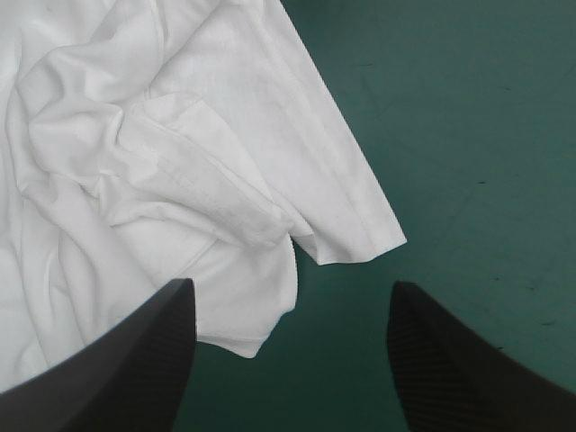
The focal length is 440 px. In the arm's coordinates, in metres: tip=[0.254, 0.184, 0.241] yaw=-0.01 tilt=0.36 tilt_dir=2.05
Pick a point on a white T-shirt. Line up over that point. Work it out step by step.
White T-shirt: at (176, 139)
Where the gripper would land: (331, 237)
Gap right in the picture ≈ -0.091 m
Gap up in the picture ≈ 0.056 m
Picture right, in the arm's axes = (cos(yaw), sin(yaw)) = (cos(-0.01), sin(-0.01)) = (1.000, -0.010)
Picture up, in the arm's axes = (-sin(yaw), cos(yaw)) = (0.010, 1.000)
Move = gap right × picture right + gap up × picture up = -0.091 × (1.000, -0.010) + 0.056 × (0.010, 1.000) = (-0.090, 0.057) m
Target = tip + move = (0.254, 0.184) + (-0.090, 0.057) = (0.164, 0.241) m
Distance to move = √((-0.090)² + 0.057²) = 0.107 m
Lined up to begin with (within 0.02 m)? 0.107 ≥ 0.02, so no
